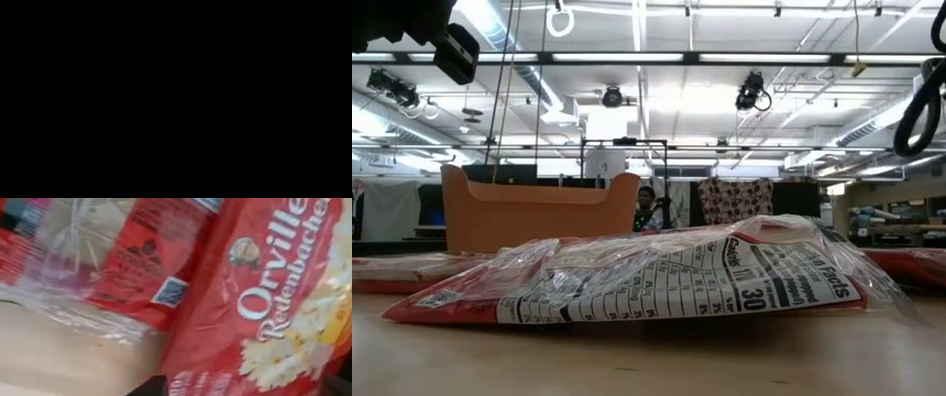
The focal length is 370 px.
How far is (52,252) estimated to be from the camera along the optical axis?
130mm

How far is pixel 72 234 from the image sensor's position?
0.422ft

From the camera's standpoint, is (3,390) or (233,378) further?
(233,378)

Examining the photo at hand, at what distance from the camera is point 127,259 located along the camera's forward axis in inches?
5.50

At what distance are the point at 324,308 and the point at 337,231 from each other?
0.04m

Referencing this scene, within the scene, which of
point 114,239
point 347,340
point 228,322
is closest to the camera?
point 114,239

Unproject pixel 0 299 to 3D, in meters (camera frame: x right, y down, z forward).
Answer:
(-0.062, 0.001, 0.138)

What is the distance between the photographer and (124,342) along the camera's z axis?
159mm

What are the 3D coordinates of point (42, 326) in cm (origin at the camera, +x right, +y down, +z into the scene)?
(-5.0, 1.1, 14.6)

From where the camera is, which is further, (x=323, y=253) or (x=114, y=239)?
(x=323, y=253)

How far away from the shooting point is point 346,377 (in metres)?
0.20

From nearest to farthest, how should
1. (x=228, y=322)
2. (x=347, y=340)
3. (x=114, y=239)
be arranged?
(x=114, y=239) < (x=228, y=322) < (x=347, y=340)

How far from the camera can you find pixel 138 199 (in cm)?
13.1

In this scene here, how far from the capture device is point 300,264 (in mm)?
164

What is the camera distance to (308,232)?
158mm

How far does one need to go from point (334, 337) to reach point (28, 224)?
6.02 inches

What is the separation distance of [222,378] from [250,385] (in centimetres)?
1.8

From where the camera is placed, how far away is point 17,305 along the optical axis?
0.14m

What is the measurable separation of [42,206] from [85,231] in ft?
0.05

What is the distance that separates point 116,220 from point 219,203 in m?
0.04

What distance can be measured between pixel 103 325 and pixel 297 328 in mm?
94

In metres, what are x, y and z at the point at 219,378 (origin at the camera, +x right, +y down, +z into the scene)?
(0.021, 0.039, 0.174)

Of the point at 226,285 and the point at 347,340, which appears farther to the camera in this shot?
the point at 347,340
